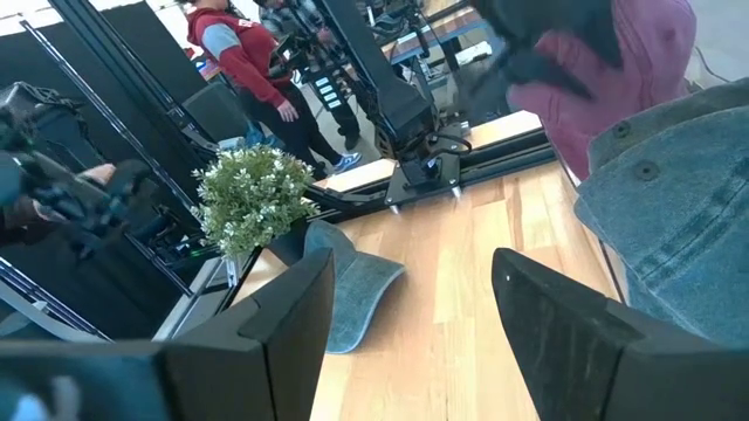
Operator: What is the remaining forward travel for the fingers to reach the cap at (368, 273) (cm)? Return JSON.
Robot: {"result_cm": 31.7}
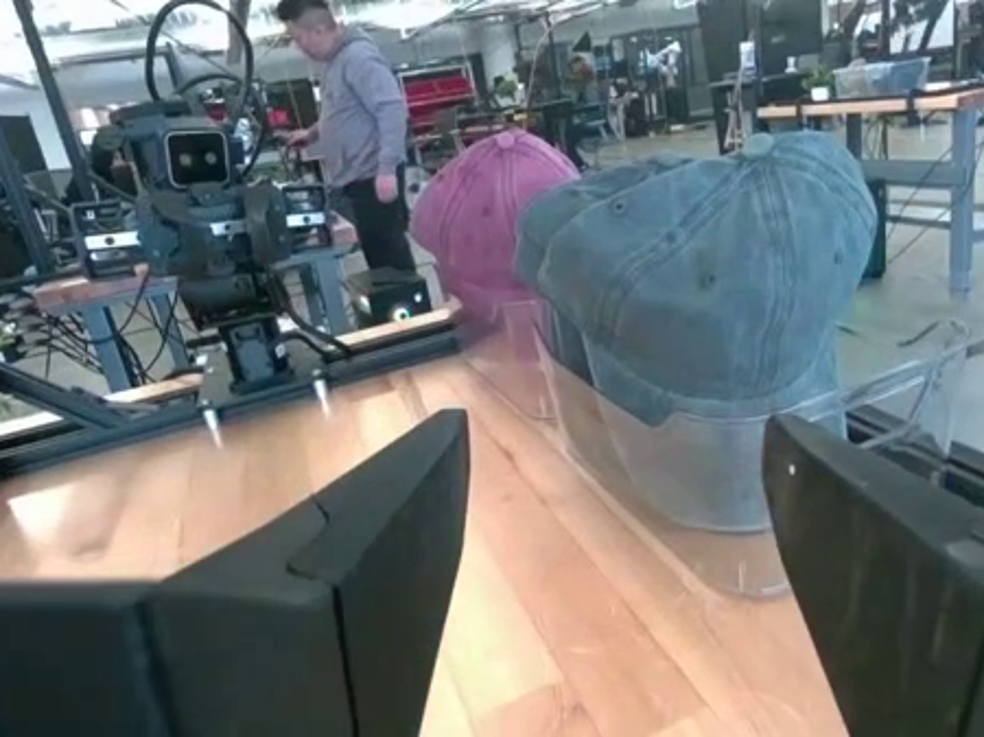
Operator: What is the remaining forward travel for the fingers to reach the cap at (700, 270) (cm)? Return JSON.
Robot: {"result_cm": 24.7}
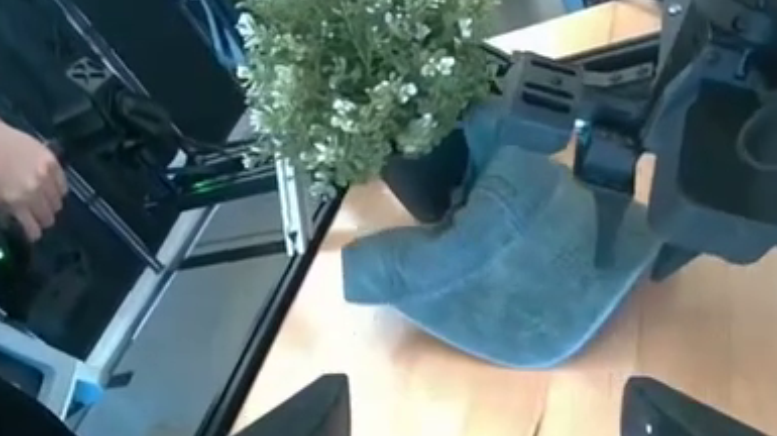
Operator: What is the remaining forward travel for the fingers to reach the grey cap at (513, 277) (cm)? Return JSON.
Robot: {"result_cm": 26.2}
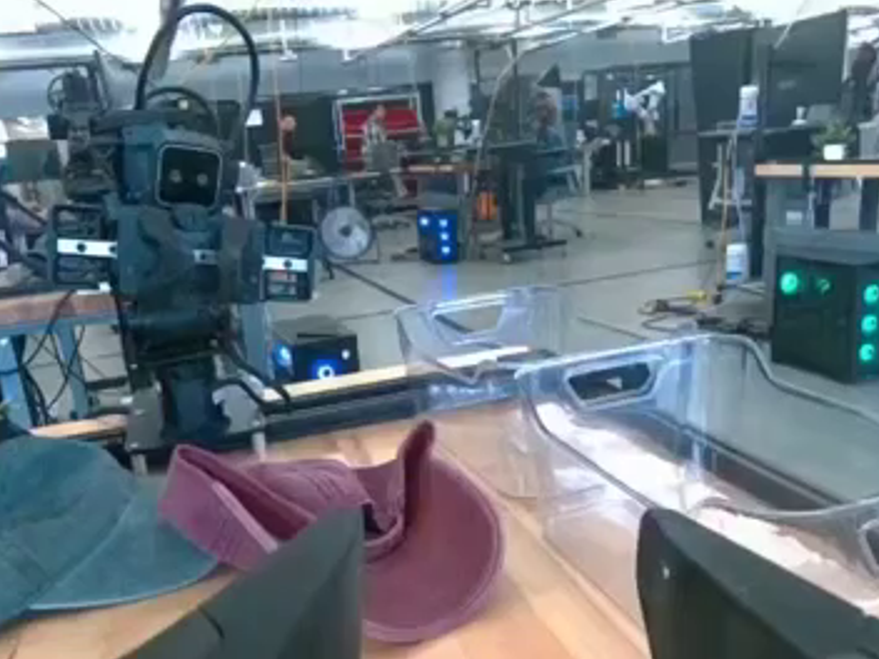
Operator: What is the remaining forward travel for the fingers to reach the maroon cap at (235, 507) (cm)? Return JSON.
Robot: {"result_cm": 32.0}
